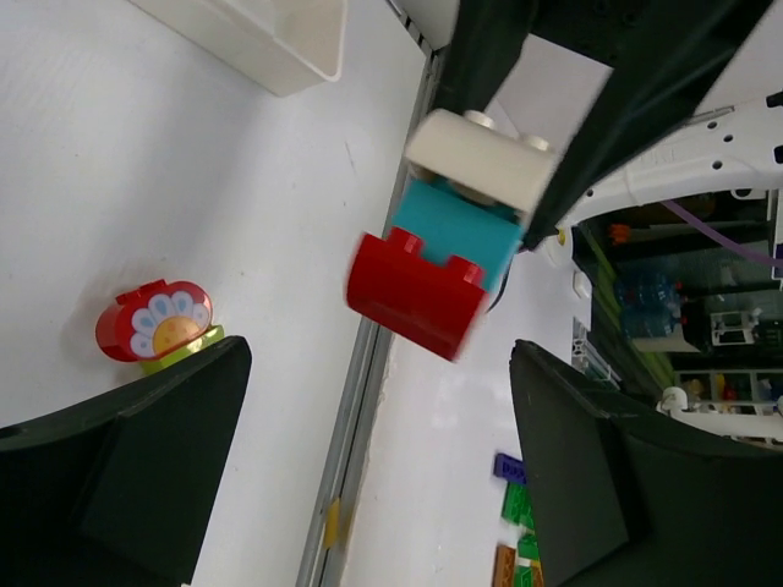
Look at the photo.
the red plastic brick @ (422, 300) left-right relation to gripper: Right.
